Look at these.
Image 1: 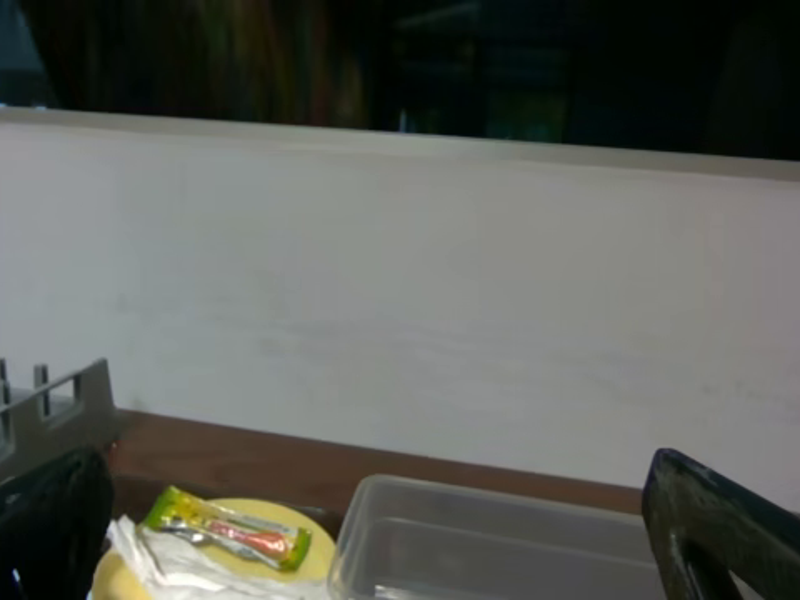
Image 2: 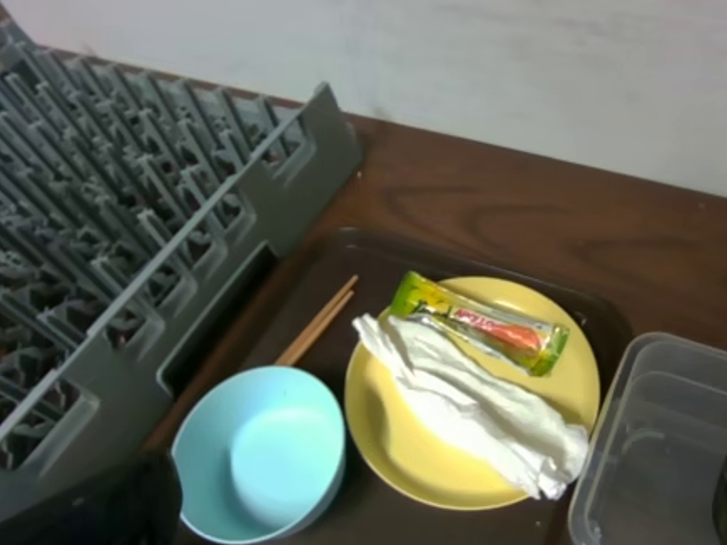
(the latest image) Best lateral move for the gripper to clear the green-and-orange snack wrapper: left.
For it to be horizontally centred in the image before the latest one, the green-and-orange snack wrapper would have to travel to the right.
